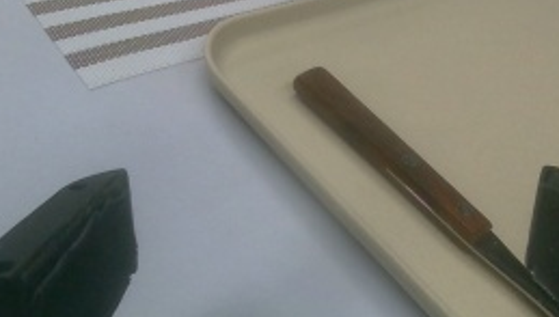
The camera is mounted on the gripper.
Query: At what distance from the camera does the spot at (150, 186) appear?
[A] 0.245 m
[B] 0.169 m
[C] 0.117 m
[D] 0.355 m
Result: B
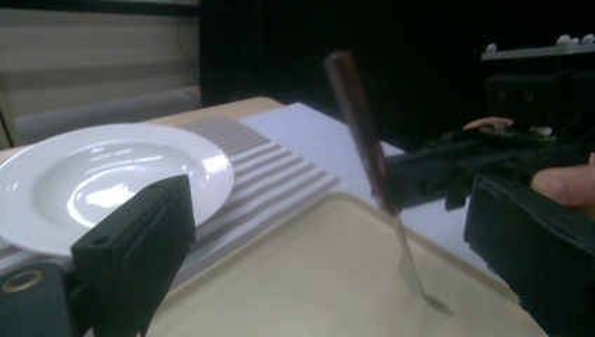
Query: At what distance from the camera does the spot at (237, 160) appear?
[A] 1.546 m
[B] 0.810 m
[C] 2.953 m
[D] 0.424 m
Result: D
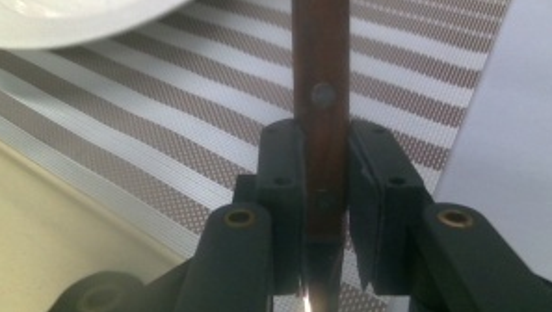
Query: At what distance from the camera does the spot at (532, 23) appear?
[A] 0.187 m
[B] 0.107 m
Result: A
